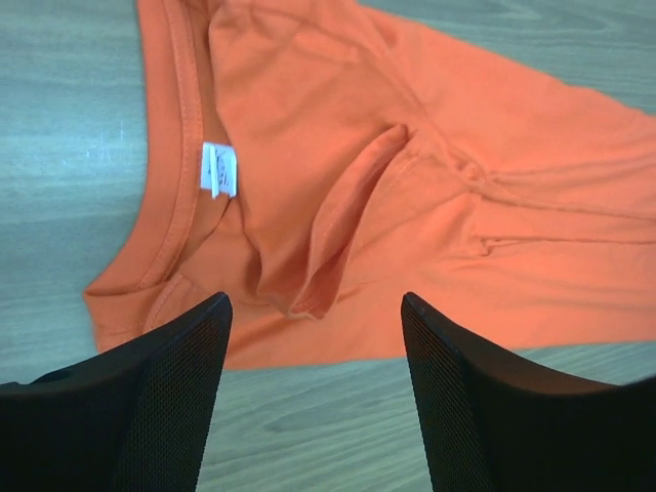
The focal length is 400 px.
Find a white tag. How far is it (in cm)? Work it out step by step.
Location: (217, 169)
Edge pixels: (218, 144), (218, 195)
Span in the image = 195 - 144 = 51 px
True span ≈ 2.8 cm
Distance = focal length × true span / span in the image = 400 × 2.8 / 51 = 22.0 cm
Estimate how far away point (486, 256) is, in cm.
31.6
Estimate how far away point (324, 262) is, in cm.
23.6
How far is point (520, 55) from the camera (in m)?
0.30
